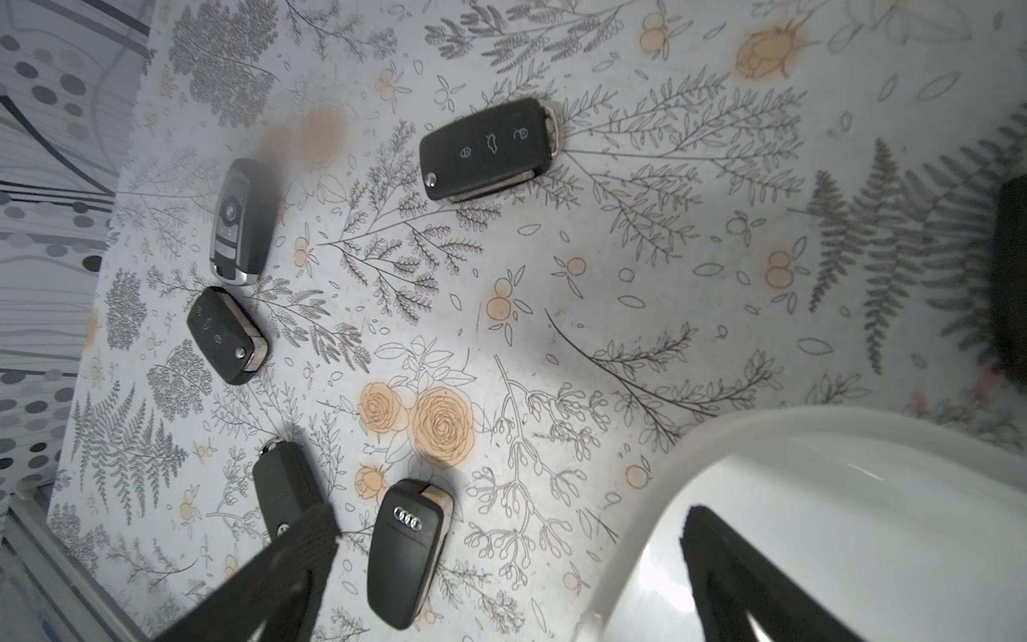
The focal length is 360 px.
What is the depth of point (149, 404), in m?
0.278
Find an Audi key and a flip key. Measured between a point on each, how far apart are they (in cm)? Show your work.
Audi key: at (409, 550), depth ≈ 16.9 cm
Flip key: at (489, 147), depth ≈ 16.6 cm
Offset across the image ≈ 17.9 cm
Depth offset = 16.9 - 16.6 = 0.3 cm
Total distance = √(offset across the image² + depth offset²) = √(17.9² + 0.3²) = 17.9 cm
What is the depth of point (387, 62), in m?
0.209
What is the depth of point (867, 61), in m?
0.132
